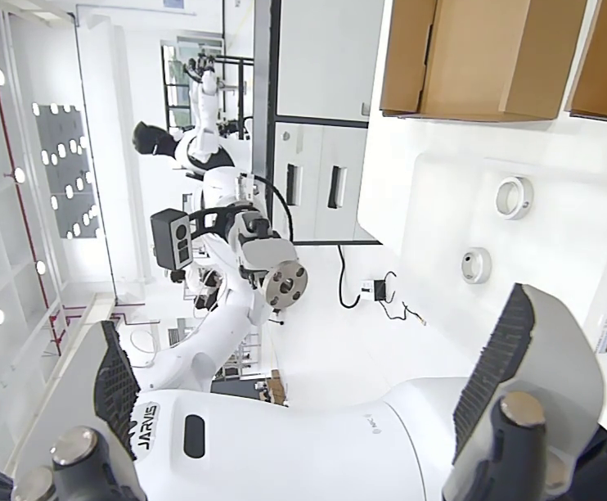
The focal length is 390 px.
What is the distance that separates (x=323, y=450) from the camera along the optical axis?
0.445 metres

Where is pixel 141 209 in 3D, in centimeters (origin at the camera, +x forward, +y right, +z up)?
(582.3, -237.7, 55.3)

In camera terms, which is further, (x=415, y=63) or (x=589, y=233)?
(x=415, y=63)

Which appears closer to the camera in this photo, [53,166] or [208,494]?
[208,494]

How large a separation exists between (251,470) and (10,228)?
243.22 inches

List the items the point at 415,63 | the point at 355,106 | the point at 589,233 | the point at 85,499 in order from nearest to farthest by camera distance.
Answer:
the point at 85,499 → the point at 589,233 → the point at 415,63 → the point at 355,106

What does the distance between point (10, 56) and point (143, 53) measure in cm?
161.2

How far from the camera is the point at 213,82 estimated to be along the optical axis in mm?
1992

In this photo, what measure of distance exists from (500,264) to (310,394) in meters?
3.513

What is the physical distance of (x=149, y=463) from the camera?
1.242 feet

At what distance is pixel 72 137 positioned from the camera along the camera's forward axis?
5.519m

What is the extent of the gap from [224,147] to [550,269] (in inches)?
79.14

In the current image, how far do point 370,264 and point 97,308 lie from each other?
526.4 centimetres

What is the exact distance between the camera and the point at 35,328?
217.58 inches

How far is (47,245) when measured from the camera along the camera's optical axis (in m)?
5.749

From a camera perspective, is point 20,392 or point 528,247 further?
point 20,392

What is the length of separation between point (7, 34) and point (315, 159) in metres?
5.961

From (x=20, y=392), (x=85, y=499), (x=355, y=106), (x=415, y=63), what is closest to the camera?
(x=85, y=499)

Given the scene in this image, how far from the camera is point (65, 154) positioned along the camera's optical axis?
18.217 ft

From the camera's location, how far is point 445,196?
1.996ft

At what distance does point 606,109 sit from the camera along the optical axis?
0.321 m

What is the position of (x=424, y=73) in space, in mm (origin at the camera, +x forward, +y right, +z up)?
(664, 190, 287)

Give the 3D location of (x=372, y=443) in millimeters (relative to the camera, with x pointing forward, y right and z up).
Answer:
(462, 80, -241)
